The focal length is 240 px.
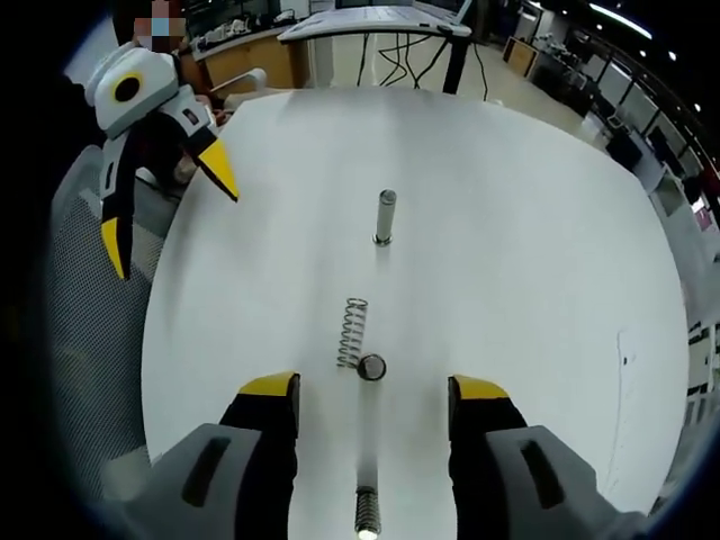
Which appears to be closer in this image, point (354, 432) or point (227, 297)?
point (354, 432)

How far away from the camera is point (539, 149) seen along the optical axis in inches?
11.38

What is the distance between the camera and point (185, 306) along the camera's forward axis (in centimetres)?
18.0

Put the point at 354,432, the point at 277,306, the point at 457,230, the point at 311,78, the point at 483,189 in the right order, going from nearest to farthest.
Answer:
the point at 354,432 → the point at 277,306 → the point at 457,230 → the point at 483,189 → the point at 311,78

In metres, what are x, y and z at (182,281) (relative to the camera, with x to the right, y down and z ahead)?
(-0.190, 0.006, 0.189)

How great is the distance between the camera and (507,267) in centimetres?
20.2

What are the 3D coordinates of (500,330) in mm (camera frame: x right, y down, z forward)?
(112, 47, 180)

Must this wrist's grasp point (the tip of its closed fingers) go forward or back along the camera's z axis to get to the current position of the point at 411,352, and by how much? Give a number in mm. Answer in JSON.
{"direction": "forward", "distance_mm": 47}

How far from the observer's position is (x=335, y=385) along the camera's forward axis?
162 mm

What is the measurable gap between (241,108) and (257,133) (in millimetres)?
132

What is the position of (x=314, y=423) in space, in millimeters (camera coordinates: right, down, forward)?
(-41, 110, 150)

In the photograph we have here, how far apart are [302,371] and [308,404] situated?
0.085ft

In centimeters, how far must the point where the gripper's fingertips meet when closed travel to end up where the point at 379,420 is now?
5.3

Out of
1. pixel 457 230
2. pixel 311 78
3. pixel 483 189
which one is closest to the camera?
pixel 457 230

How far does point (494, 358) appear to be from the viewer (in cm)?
17.1

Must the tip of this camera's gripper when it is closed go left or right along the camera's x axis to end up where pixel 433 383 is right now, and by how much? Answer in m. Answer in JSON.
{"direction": "right", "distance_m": 0.045}

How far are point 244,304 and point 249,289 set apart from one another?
0.044 ft

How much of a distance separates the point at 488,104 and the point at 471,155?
220 millimetres

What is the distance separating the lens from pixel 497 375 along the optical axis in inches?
6.50

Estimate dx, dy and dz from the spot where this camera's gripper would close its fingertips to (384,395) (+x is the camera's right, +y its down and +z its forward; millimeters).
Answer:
(7, 27, 35)

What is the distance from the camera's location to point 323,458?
0.139 meters

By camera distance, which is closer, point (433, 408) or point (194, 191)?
point (433, 408)

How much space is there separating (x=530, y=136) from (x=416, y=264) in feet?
1.187

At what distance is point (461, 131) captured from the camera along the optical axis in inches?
11.13

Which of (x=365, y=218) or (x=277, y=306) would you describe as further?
(x=365, y=218)

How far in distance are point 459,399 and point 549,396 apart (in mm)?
162

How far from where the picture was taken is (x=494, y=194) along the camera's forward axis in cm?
23.7
